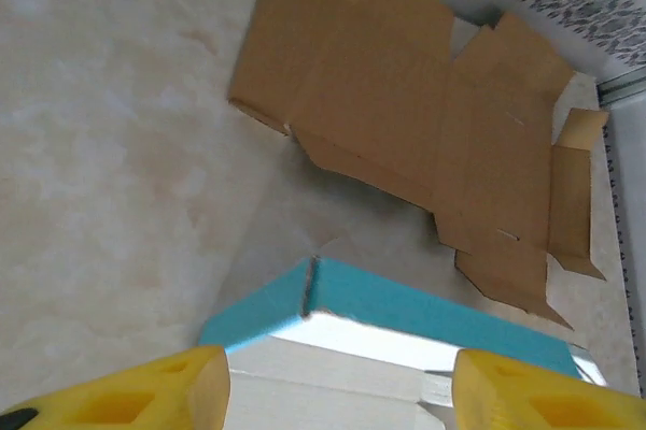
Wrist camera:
I'd like to know the vertical offset, gripper frame, from my fingers' line to the paper box at (346,66). Give it in centimetres.
Answer:
up 2.7
What's the approach-axis offset to the paper box at (346,66) from the fingertips? Give it in centimetres.
Answer:
31.6
The paper box at (346,66), left or right of the fingertips, and how much? Give it in centimetres.
Answer:
right 0.4
